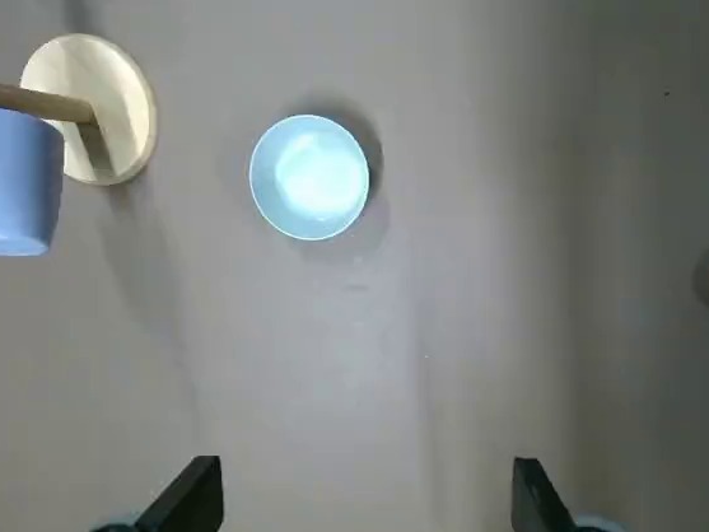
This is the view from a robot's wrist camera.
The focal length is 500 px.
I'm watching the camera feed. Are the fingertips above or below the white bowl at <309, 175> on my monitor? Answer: In the camera image, the fingertips are below the white bowl at <309, 175>.
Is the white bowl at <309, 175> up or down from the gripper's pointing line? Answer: You'd move up.
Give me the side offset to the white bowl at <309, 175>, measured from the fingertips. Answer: I'd say 8.9 centimeters left.
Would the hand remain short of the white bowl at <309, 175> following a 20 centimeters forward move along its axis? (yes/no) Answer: Yes
